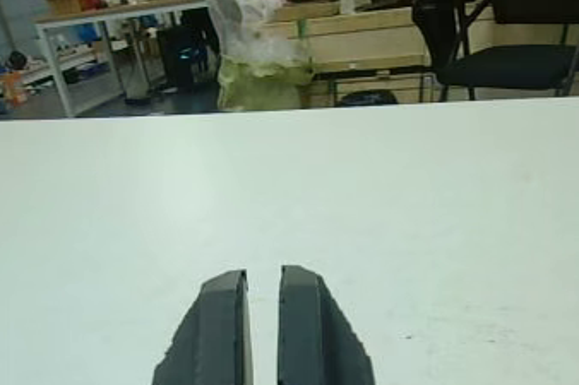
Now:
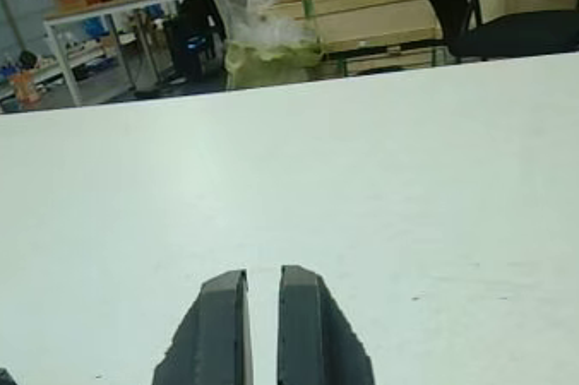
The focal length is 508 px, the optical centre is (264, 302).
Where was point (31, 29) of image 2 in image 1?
[23, 31]
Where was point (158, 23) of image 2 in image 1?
[151, 32]
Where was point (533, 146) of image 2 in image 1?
[520, 188]
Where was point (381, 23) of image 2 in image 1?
[372, 47]
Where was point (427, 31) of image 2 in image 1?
[416, 58]
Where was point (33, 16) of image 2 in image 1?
[25, 17]
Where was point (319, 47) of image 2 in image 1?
[311, 66]
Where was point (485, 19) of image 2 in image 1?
[473, 50]
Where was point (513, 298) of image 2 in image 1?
[500, 341]
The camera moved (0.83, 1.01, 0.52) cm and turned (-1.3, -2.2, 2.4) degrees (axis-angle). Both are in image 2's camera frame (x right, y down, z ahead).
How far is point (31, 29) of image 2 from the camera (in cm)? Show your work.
Match in image 1: (23, 31)
Lens distortion: small
Without the rotation = (23, 31) rotated by (1.3, 2.2, -2.4) degrees = (33, 31)
Disparity in x = 33 - 31 = 2 px, too small to triangulate
Depth ≈ 460.7 cm
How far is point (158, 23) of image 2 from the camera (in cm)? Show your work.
Match in image 1: (151, 32)
Lens distortion: small
Without the rotation = (151, 32) rotated by (1.3, 2.2, -2.4) degrees = (159, 24)
Disparity in x = 159 - 158 = 1 px, too small to triangulate
Depth ≈ 380.4 cm
